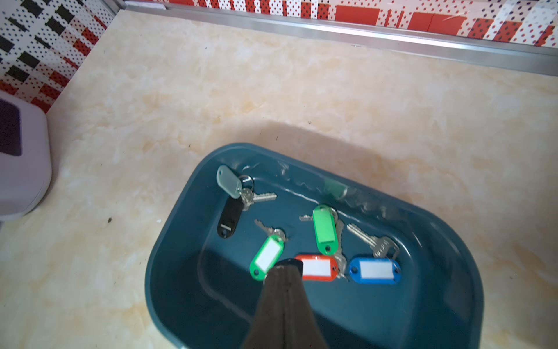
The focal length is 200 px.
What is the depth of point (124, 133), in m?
0.313
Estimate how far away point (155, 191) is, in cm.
27.1
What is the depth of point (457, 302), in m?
0.140
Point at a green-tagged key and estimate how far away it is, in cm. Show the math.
Location: (264, 261)
Endpoints: (253, 277), (280, 237)
Apparent size = √((280 - 253)² + (277 - 237)²) = 48 px
Actual size ≈ 5.1 cm
Depth = focal length × actual size / apparent size = 200 × 5.1 / 48 = 21.2 cm
